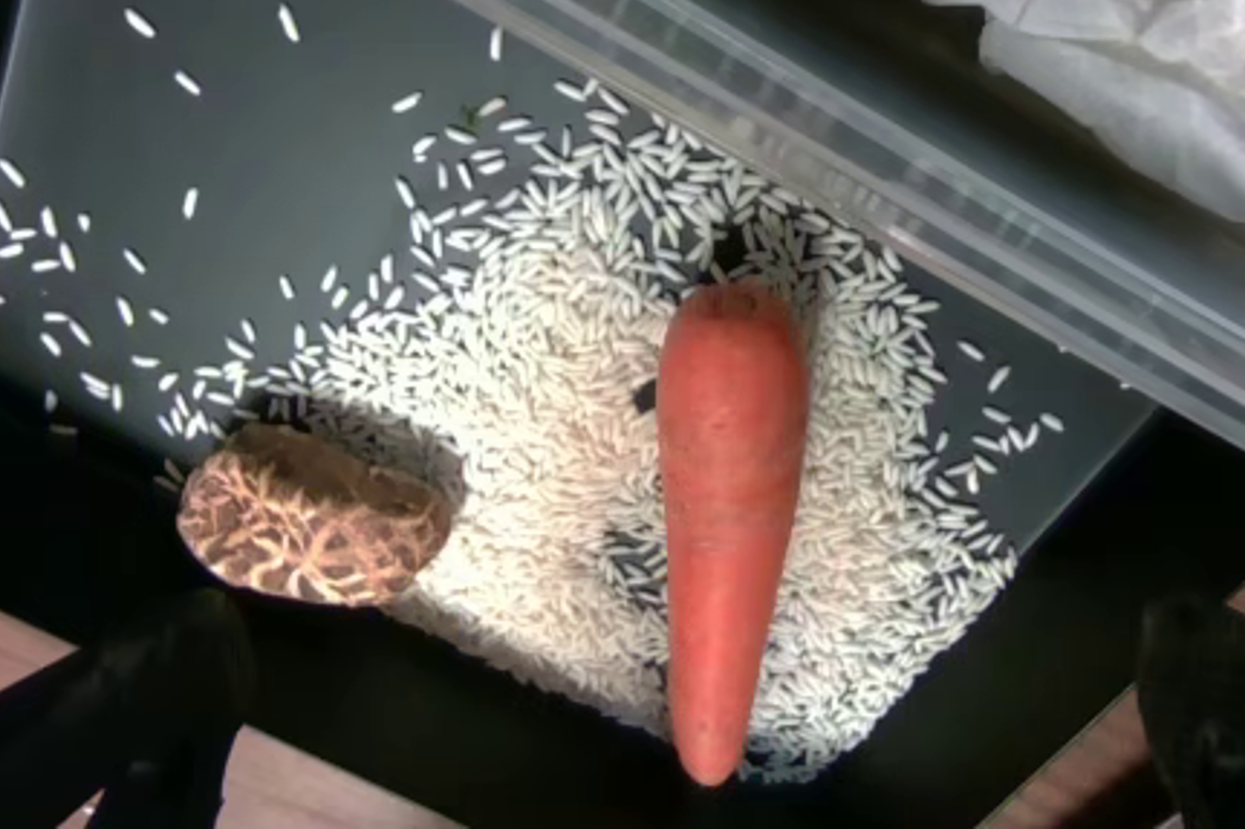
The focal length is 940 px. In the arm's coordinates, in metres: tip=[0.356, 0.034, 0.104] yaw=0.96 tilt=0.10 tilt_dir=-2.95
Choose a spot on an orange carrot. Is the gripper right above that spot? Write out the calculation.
Orange carrot: at (732, 365)
Where the gripper would land: (726, 313)
Gap right in the image ≈ 0.001 m
Gap up in the image ≈ -0.009 m
Image right, in the arm's axes = (cos(yaw), sin(yaw)) = (cos(0.96), sin(0.96)) = (0.574, 0.819)
Image up, in the arm's axes = (-sin(yaw), cos(yaw)) = (-0.819, 0.574)
Move = gap right × image right + gap up × image up = 0.001 × (0.574, 0.819) + (-0.009) × (-0.819, 0.574) = (0.008, -0.004) m
Goal = tip + move = (0.356, 0.034) + (0.008, -0.004) = (0.364, 0.030) m
Length of the move = √(0.008² + (-0.004)²) = 0.009 m
Lined up (within 0.02 m)? 0.009 < 0.02, so yes
